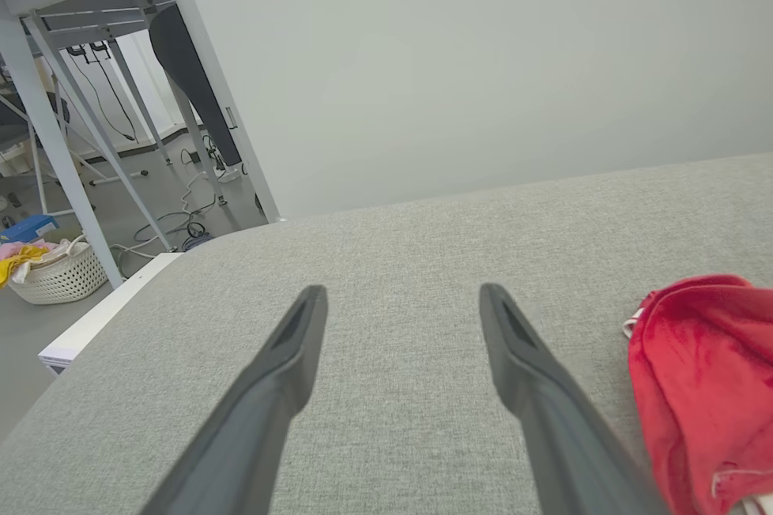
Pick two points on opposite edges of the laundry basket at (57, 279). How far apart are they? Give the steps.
Physical span ≈ 14.0 cm
Edge pixels: (47, 262), (70, 301)
Span in the image = sqrt((70 - 47)^2 + (301 - 262)^2) = 45 px
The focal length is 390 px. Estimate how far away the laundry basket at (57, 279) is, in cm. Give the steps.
Depth = focal length * physical span / span in the image = 390 * 14.0 / 45 = 121.3 cm
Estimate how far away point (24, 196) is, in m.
2.309
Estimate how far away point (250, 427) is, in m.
0.066
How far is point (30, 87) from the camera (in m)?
0.803
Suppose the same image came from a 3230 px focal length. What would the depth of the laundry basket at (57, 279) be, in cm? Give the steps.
Depth = focal length * physical span / span in the image = 3230 * 14.0 / 45 = 1004.9 cm
